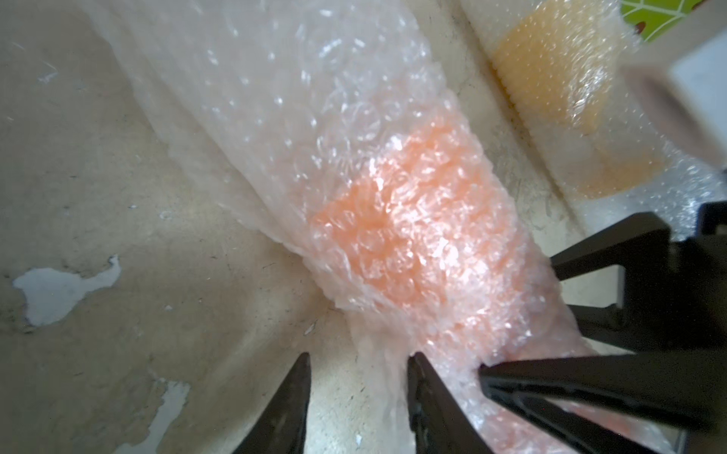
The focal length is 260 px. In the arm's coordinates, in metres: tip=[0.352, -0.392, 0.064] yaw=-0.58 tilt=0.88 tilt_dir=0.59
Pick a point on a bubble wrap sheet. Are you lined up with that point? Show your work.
Bubble wrap sheet: pixel (357, 169)
Where the gripper would land, going straight down: (323, 352)
Offset right in the image ≈ -0.014 m (as if seen from straight overhead; perspective puts the point's pixel right of the landing spot)
Offset up in the image ≈ 0.063 m
Image right, in the arm's axes = (cos(yaw), sin(yaw)) = (cos(-0.58), sin(-0.58)) = (0.836, -0.548)
Image up, in the arm's axes = (-sin(yaw), cos(yaw)) = (0.548, 0.836)
Move = offset right · image right + offset up · image up = -0.014 · (0.836, -0.548) + 0.063 · (0.548, 0.836) = (0.023, 0.060) m
New position = tip + move = (0.352, -0.392) + (0.023, 0.060) = (0.375, -0.332) m
Distance to move = √(0.023² + 0.060²) = 0.064 m
Lined up (within 0.02 m)? 0.064 ≥ 0.02, so no
